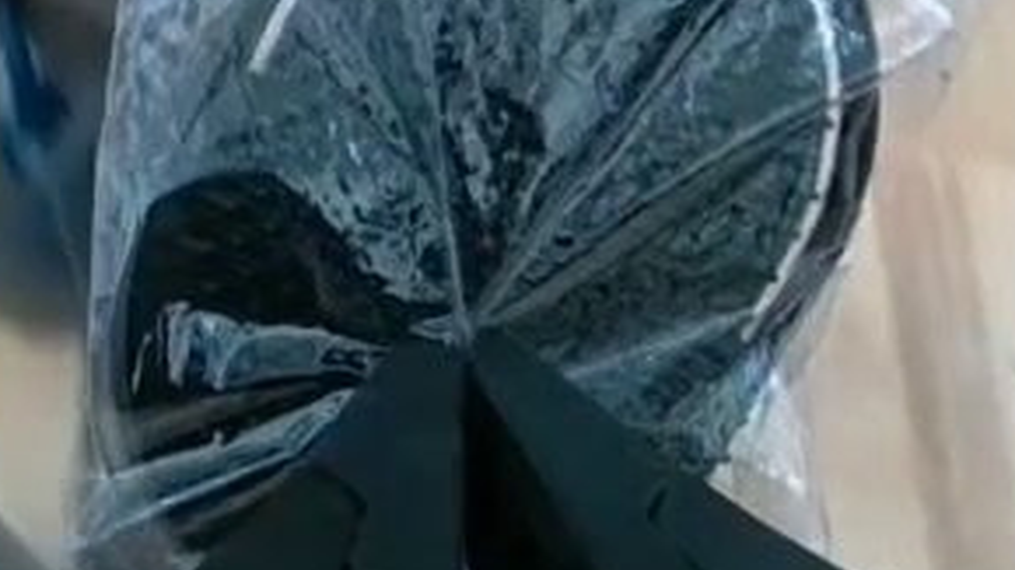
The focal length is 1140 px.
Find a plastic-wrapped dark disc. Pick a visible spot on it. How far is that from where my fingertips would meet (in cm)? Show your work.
Where the fingertips would meet: at (454, 366), depth ~ 11.0 cm
Plastic-wrapped dark disc: at (530, 117), depth ~ 12.0 cm
Ahead = object depth - fingertip depth = 12.0 - 11.0 = 1.0 cm
Right of the fingertips ~ 0.9 cm
Down from the fingertips ~ -2.5 cm
Total distance = sqrt(ahead**2 + right**2 + down**2) = sqrt(1.0**2 + 0.9**2 + (-2.5)**2) = 2.8 cm
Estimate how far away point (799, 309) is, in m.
0.12
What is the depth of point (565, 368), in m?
0.12
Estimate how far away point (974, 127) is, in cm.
36.2
